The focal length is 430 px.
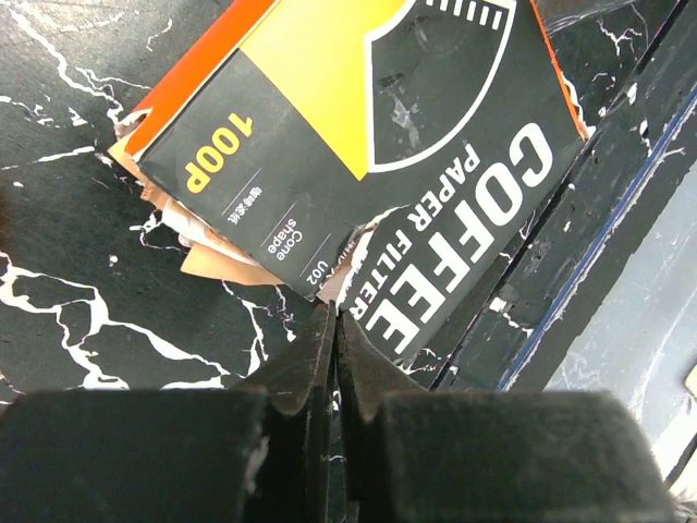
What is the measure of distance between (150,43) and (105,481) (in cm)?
15.8

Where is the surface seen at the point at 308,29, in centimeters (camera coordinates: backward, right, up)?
(-11.7, -0.9, 6.5)

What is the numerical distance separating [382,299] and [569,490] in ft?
0.448

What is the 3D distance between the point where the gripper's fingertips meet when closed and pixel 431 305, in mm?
50

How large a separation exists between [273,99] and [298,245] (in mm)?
45

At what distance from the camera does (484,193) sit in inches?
6.75

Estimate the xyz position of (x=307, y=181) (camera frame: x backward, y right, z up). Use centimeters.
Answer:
(-13.3, -1.0, 2.6)

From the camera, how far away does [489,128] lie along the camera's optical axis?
161 millimetres

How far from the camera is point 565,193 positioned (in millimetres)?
288

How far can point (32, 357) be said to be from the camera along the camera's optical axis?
164 mm

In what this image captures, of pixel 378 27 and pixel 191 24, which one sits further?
pixel 191 24

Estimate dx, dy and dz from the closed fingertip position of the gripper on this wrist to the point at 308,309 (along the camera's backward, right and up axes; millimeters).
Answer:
(-68, -14, -4)

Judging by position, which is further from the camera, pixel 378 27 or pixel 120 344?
pixel 120 344

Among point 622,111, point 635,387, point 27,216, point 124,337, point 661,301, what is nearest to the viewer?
point 27,216

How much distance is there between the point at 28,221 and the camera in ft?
0.486

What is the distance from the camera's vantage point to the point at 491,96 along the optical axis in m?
0.156

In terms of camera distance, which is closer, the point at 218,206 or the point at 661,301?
the point at 218,206

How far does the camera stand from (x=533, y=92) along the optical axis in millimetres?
165

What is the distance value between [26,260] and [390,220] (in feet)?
0.432

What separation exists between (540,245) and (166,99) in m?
0.260

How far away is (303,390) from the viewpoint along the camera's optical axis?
78mm

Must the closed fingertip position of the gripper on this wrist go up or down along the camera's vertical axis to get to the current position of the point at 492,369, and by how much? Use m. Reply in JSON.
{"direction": "down", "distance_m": 0.060}

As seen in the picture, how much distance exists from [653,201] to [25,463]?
41.8 centimetres

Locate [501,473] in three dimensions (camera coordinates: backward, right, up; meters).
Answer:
(-0.029, 0.011, -0.015)

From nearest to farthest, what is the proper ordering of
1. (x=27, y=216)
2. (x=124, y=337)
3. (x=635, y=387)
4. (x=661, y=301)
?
(x=27, y=216), (x=124, y=337), (x=661, y=301), (x=635, y=387)

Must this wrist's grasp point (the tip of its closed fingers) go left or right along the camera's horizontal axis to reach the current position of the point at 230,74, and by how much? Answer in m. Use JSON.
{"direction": "left", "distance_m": 0.027}

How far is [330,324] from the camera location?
0.125m
